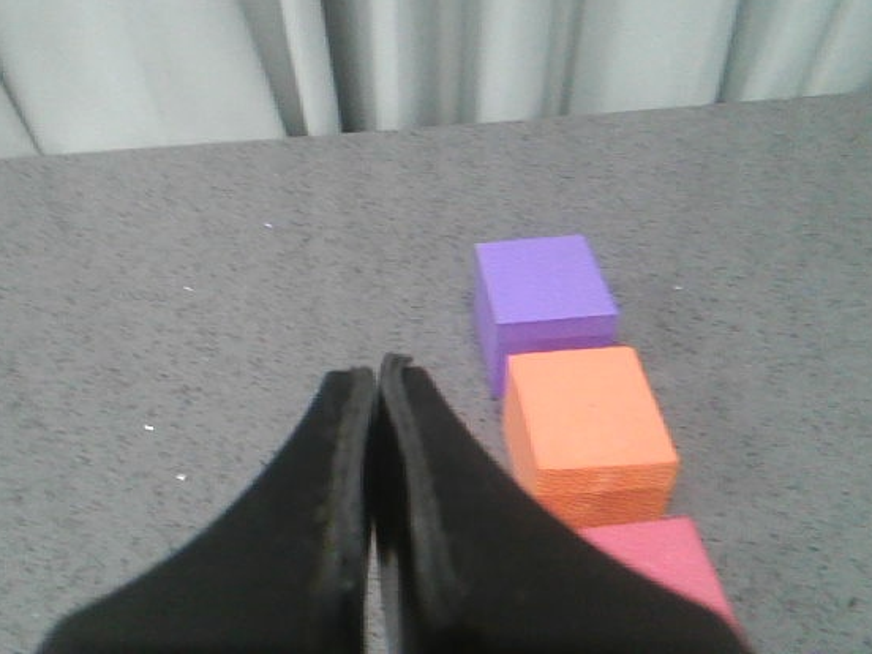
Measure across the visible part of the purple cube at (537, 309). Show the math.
Real span ≈ 7.2 cm
Endpoints: (477, 323), (608, 293)
Span in pixels = √((608 − 477)² + (323 − 293)²) = 134 px
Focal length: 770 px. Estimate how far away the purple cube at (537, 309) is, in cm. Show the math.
Depth = focal length × real span / span in pixels = 770 × 7.2 / 134 = 41.4 cm
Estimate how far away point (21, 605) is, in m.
0.354
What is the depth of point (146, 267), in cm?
52.1
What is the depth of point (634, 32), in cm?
60.2
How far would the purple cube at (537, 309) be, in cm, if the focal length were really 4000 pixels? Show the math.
Depth = focal length × real span / span in pixels = 4000 × 7.2 / 134 = 214.9 cm
